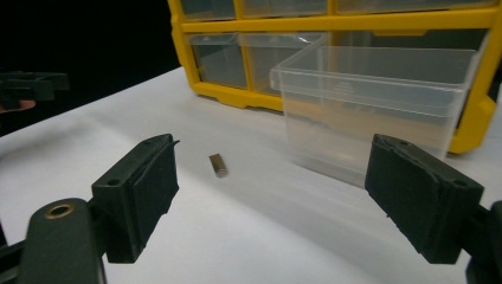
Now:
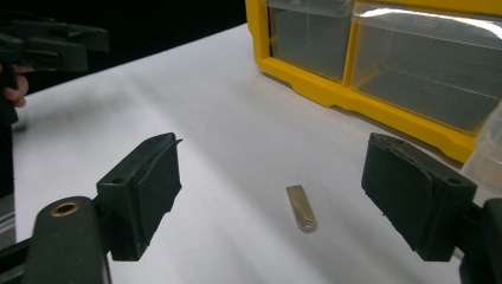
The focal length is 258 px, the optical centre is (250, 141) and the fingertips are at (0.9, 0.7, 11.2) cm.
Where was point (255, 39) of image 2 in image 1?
[187, 71]
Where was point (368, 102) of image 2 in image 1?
[266, 97]
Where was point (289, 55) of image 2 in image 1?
[215, 79]
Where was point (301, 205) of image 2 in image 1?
[217, 163]
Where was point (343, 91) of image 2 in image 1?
[250, 94]
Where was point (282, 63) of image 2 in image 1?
[209, 84]
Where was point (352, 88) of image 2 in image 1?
[255, 91]
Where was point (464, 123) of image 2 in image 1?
[315, 97]
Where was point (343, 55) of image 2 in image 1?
[243, 69]
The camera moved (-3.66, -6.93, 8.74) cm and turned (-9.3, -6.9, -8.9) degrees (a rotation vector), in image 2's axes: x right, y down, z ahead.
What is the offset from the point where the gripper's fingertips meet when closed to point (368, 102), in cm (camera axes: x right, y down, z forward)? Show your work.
Match in image 1: (266, 97)
Lens distortion: small
With the camera's turn undone = (266, 97) rotated by (9.3, 6.9, 8.9) degrees = (309, 57)
Shift in x = 309 − 368 = -59 px
Pixels from centre = 309 − 250 = 59 px
Depth = (focal length × move right − pixels from centre × move ahead) / shift = (258 × (-3.66) − 59 × 8.74) / (-59) = (-944.28 − 515.66) / (-59) = -1459.94 / (-59) = 24.7 cm
Right of the camera = (x − centre x) × depth / focal length = (368 − 250) × 24.7 / 258 = 11.3 cm
Down from the camera = (y − centre y) × depth / focal length = (102 − 141) × 24.7 / 258 = -3.7 cm
From the fingertips = (right, down, depth) − fingertips = (11.3, -3.7, 24.7) − (0.9, 0.7, 11.2) = (10.4, -4.4, 13.5) cm
Would the fingertips close on that exact spot? no
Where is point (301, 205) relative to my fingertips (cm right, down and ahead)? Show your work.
Match in image 1: (217, 163)
Lens distortion: small
With the camera's turn undone = (217, 163) rotated by (9.3, 6.9, 8.9) degrees = (248, 118)
Shift in y = 118 − 205 = -87 px
Pixels from centre = 118 − 141 = -23 px
Depth = (focal length × move down − pixels from centre × move ahead) / shift = (258 × (-6.93) − (-23) × 8.74) / (-87) = (-1787.94 − (-201.02)) / (-87) = -1586.92 / (-87) = 18.2 cm
Right of the camera = (x − centre x) × depth / focal length = (301 − 250) × 18.2 / 258 = 3.6 cm
Down from the camera = (y − centre y) × depth / focal length = (205 − 141) × 18.2 / 258 = 4.5 cm
From the fingertips = (right, down, depth) − fingertips = (3.6, 4.5, 18.2) − (0.9, 0.7, 11.2) = (2.7, 3.8, 7.0) cm
Would the fingertips close on that exact spot? no
